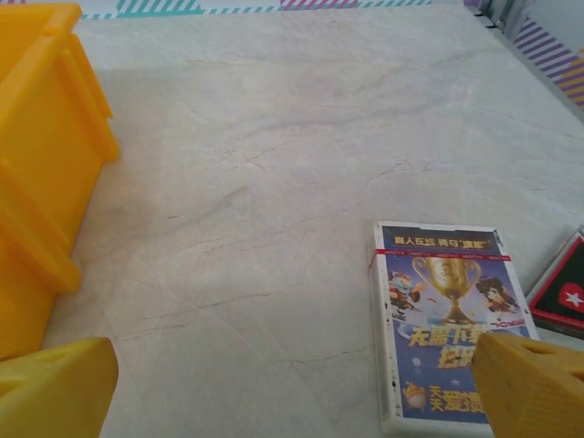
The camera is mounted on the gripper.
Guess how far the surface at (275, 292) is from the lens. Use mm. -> 169mm
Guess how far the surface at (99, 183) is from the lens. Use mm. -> 212mm
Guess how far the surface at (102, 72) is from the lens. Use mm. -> 289mm
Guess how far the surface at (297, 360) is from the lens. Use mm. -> 149mm
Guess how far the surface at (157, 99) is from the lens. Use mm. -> 266mm
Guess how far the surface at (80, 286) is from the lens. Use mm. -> 170mm
